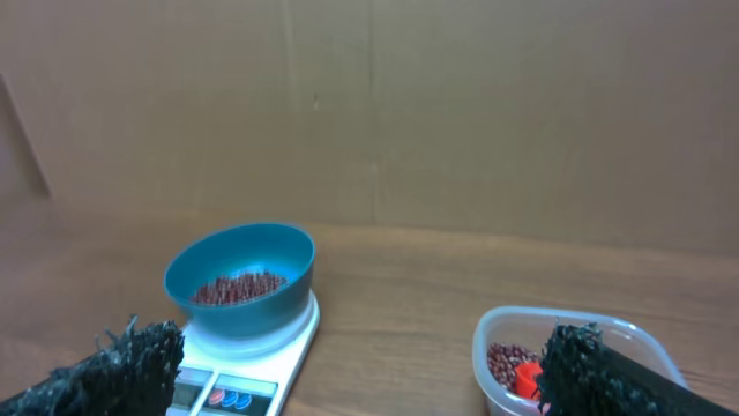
Operator: Which way should the white scale near x=239, y=371 slide to reach the farther side edge of the photo, left or right?
Robot: Right
Operator: To set a cup down as far from the white scale near x=239, y=371 as possible, which side of the image should it go on, left or right?
Robot: Right
